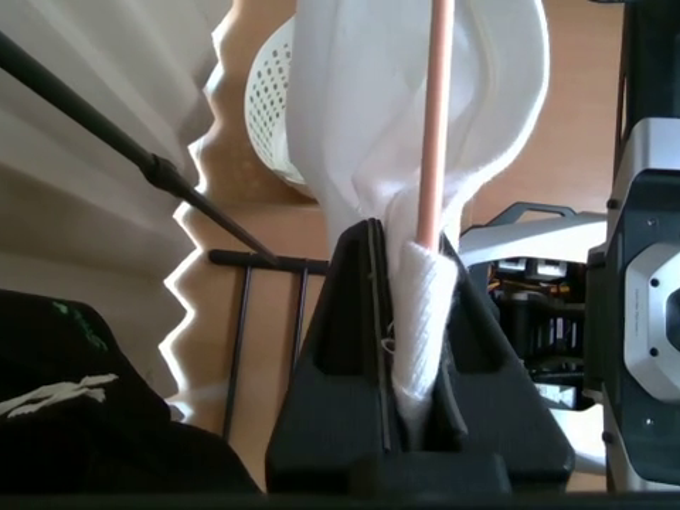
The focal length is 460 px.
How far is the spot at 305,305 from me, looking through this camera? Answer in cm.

131.6cm

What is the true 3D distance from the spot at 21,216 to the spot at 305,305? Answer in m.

0.750m

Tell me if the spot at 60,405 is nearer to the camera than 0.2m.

No

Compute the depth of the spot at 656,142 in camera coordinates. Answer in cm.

40.2cm

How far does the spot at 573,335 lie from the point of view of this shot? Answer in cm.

100.5cm

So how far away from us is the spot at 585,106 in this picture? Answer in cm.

134.1cm

